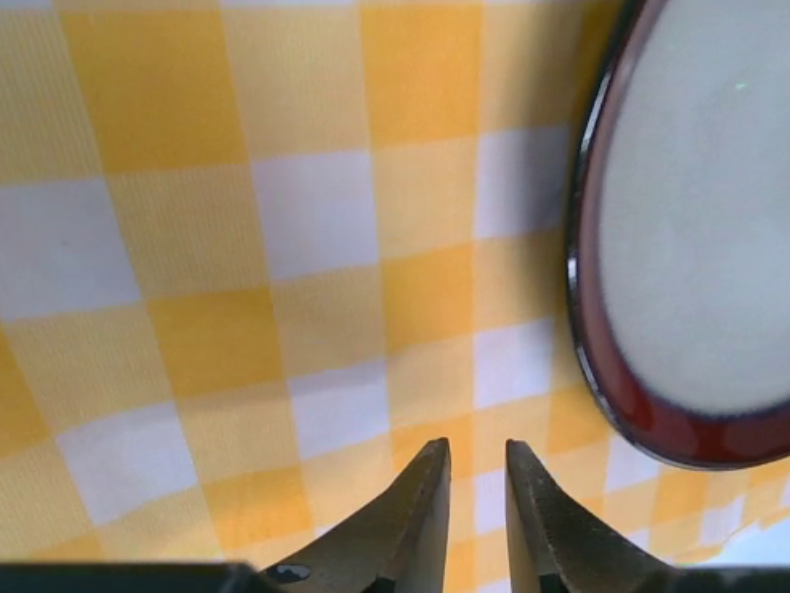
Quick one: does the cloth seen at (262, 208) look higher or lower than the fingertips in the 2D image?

The cloth seen at (262, 208) is higher in the 2D image.

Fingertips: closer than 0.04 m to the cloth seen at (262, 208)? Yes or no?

no

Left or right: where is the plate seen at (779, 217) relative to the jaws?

Right, judging by the image.

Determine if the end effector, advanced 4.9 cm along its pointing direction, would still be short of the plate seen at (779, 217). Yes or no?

yes

